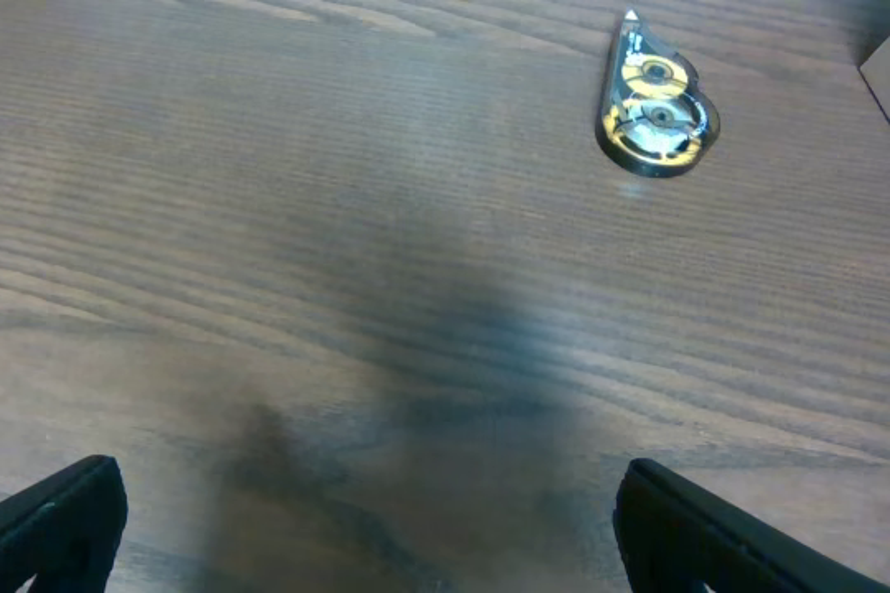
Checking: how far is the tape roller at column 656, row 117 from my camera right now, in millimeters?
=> 225
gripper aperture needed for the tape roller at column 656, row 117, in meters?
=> 0.057
